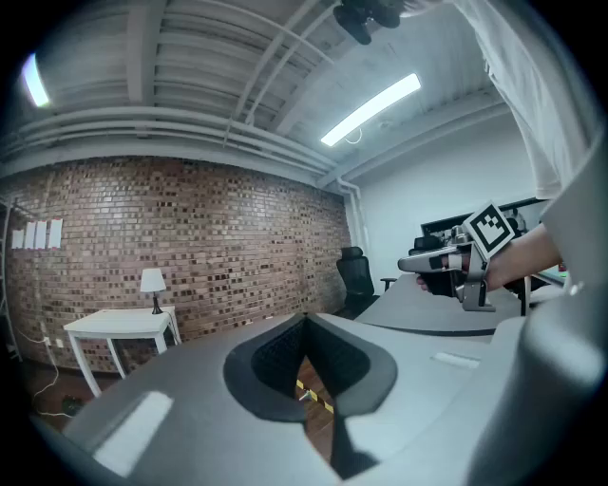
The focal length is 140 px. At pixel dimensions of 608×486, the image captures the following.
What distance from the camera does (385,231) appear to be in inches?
92.12

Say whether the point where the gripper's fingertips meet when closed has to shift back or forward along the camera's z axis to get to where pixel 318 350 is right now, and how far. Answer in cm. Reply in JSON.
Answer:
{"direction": "back", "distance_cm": 2.3}

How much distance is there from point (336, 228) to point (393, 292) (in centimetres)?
197.3

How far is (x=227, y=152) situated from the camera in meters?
1.607

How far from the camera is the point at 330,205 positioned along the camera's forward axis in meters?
2.753

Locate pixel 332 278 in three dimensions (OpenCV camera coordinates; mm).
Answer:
(514, 644, 2447)

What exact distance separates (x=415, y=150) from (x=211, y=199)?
124.69 inches

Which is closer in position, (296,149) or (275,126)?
(275,126)

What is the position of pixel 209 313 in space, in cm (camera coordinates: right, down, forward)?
(-96.6, 73.8, 122.7)

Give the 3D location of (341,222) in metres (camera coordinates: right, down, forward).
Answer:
(0.781, -0.403, 2.891)

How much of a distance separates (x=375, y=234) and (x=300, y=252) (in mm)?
1447

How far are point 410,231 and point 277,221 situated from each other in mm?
2110

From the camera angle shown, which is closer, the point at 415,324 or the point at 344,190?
the point at 415,324

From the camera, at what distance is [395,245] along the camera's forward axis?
87.11 inches

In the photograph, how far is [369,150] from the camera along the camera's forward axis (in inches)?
72.32

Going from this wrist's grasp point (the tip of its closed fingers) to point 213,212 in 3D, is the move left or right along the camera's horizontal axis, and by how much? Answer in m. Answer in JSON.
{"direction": "left", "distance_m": 1.015}

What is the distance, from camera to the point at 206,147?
4.686ft

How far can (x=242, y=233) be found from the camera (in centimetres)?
161.1

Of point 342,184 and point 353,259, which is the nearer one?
point 353,259

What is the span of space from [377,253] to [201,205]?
9.076 feet

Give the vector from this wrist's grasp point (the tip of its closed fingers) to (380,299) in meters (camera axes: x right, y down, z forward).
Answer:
(0.500, 0.328, 0.737)

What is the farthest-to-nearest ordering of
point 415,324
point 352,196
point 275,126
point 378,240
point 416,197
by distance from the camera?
point 352,196, point 378,240, point 416,197, point 275,126, point 415,324

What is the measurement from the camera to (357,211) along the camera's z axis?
8.687 feet

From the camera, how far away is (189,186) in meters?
1.284

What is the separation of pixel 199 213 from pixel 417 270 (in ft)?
5.810

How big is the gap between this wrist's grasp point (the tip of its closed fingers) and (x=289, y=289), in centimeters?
186.9

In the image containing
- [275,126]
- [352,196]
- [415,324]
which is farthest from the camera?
[352,196]
